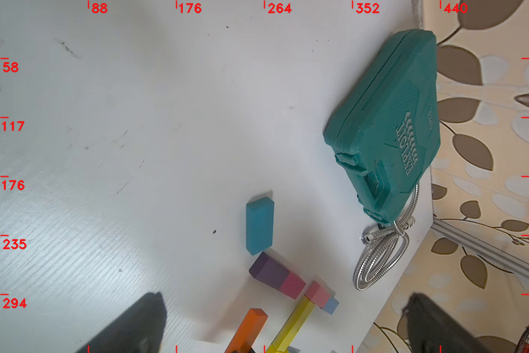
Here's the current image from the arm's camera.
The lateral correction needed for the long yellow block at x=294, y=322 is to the right.
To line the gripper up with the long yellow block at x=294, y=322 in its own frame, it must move 12.5 in down.
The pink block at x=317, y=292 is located 14.6 in from the end effector's fingertips.
